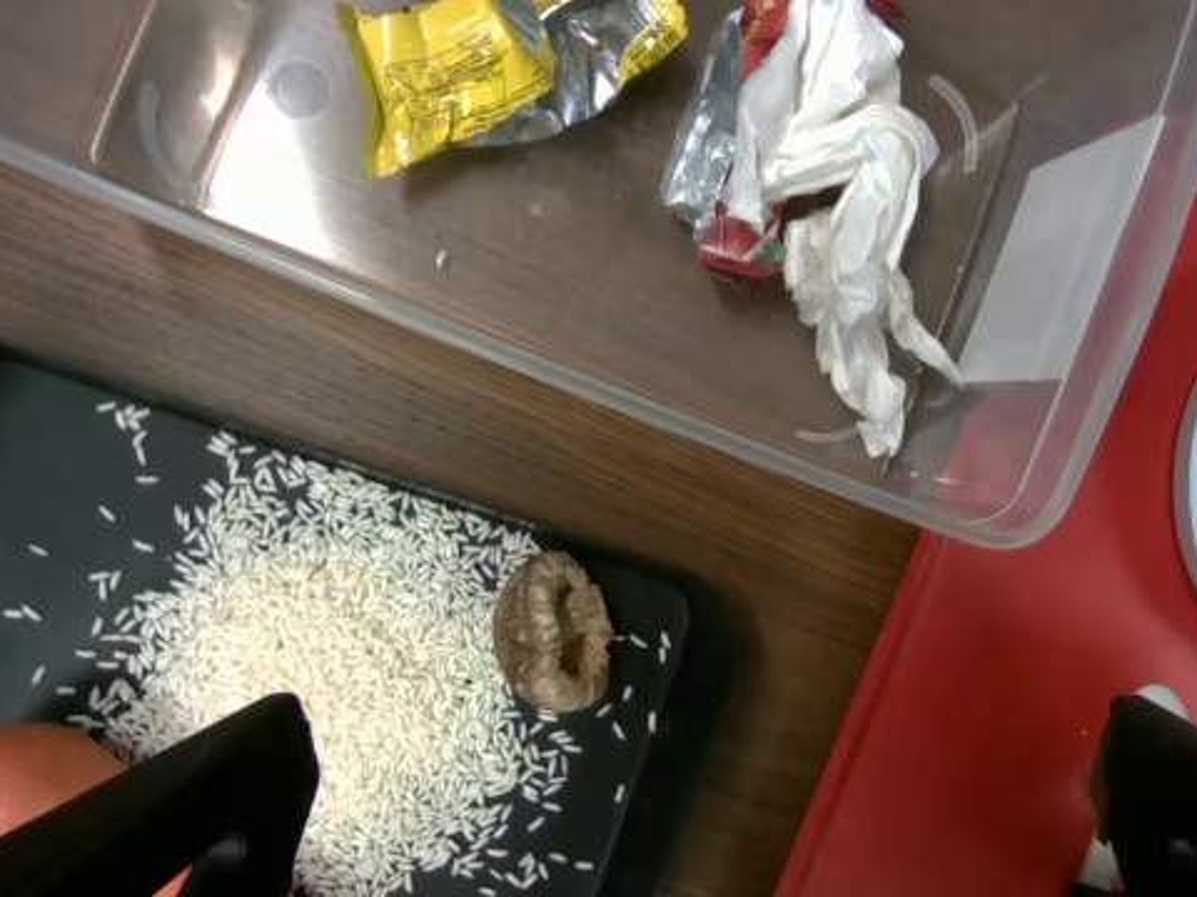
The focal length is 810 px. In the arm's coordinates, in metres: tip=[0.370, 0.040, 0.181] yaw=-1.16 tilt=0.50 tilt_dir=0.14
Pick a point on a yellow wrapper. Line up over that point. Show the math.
Yellow wrapper: at (452, 58)
Going straight down, the gripper lands at: (630, 558)
Offset right in the image: about -0.058 m
Offset up in the image: about 0.159 m
Image right, in the arm's axes = (cos(yaw), sin(yaw)) = (cos(-1.16), sin(-1.16)) = (0.399, -0.917)
Image up, in the arm's axes = (-sin(yaw), cos(yaw)) = (0.917, 0.399)
Move = offset right * image right + offset up * image up = -0.058 * (0.399, -0.917) + 0.159 * (0.917, 0.399) = (0.123, 0.117) m
Target = tip + move = (0.370, 0.040) + (0.123, 0.117) = (0.493, 0.157) m
Length of the move = sqrt(0.123^2 + 0.117^2) = 0.170 m
Lined up before moving (within 0.02 m)? 0.170 >= 0.02, so no
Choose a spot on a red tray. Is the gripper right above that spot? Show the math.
Red tray: at (1028, 631)
Going straight down, the gripper lands at: (630, 558)
Offset right in the image: about 0.151 m
Offset up in the image: about -0.029 m
Image right, in the arm's axes = (cos(yaw), sin(yaw)) = (cos(-1.16), sin(-1.16)) = (0.399, -0.917)
Image up, in the arm's axes = (-sin(yaw), cos(yaw)) = (0.917, 0.399)
Move = offset right * image right + offset up * image up = 0.151 * (0.399, -0.917) + (-0.029) * (0.917, 0.399) = (0.034, -0.150) m
Target = tip + move = (0.370, 0.040) + (0.034, -0.150) = (0.404, -0.110) m
Length of the move = sqrt(0.034^2 + (-0.150)^2) = 0.154 m
Lined up (within 0.02 m)? 0.154 >= 0.02, so no
